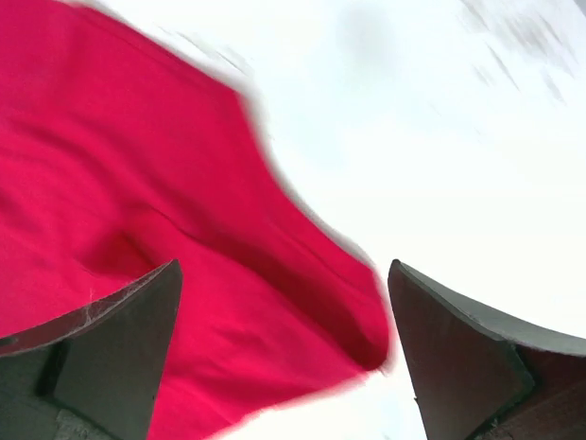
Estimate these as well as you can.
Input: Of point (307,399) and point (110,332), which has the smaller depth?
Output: point (110,332)
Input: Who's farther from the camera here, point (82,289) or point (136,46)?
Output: point (82,289)
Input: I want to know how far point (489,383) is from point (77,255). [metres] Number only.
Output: 0.306
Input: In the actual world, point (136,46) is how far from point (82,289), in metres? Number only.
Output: 0.195
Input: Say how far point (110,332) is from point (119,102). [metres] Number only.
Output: 0.214
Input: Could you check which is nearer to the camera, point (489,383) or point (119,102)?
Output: point (489,383)
